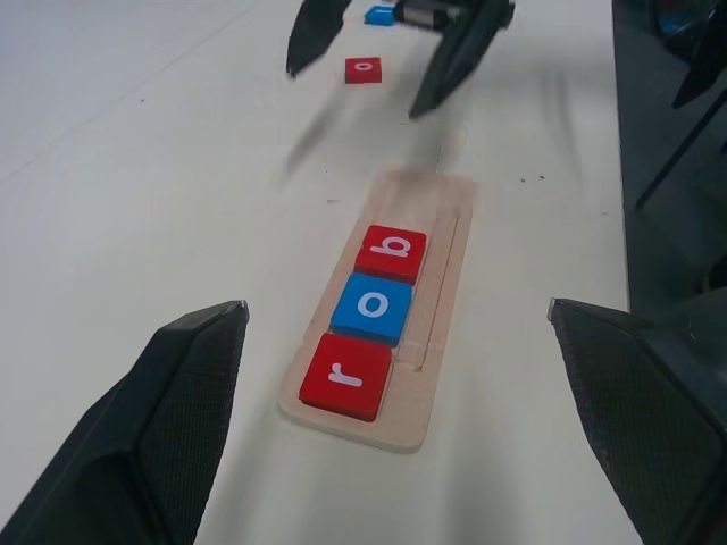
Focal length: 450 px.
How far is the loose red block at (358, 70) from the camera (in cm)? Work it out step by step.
Actual size ≈ 2.9 cm
Edge pixels: (345, 70), (381, 70)
Size in pixels = 381 − 345 = 36 px
Distance = focal length × actual size ÷ size in pixels = 450 × 2.9 ÷ 36 = 36.2 cm
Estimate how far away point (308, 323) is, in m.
0.208
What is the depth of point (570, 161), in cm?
28.5
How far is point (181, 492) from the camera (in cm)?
6.9
